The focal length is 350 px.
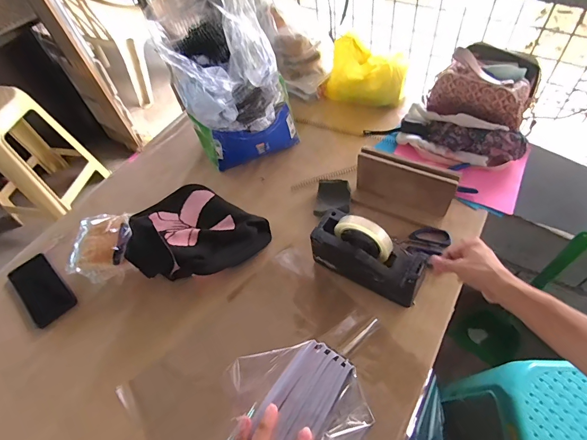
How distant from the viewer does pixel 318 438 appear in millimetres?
354

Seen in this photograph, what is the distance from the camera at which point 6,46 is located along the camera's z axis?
6.700ft

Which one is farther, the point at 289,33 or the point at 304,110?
the point at 304,110

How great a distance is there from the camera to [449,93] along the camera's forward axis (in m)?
0.830

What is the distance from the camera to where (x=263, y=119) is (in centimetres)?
74.7

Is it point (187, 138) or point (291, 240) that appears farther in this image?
point (187, 138)

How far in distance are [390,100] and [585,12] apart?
430 millimetres

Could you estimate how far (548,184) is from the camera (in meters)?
1.009

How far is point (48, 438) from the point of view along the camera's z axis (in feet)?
1.923

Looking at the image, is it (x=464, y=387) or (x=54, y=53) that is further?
(x=54, y=53)

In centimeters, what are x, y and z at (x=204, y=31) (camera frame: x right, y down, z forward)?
(-15.2, -32.9, 62.2)

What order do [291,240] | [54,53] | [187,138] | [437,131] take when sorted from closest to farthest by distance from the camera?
[291,240] → [437,131] → [187,138] → [54,53]

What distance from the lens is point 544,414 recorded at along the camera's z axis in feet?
2.421

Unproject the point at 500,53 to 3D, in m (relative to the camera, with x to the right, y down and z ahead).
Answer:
(0.495, -0.397, 0.812)

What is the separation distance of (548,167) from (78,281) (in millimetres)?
1230

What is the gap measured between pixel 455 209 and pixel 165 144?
743 mm

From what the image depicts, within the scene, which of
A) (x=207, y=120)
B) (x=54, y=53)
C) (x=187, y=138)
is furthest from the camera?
(x=54, y=53)

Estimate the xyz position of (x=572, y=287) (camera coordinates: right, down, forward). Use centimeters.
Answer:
(101.3, 24.3, 121.4)

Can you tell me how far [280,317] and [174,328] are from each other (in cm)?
20.7

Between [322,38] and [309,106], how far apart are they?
0.628 feet

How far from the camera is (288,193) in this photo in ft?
2.698

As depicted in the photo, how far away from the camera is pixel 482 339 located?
4.808 ft

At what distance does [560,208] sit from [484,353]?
757 millimetres
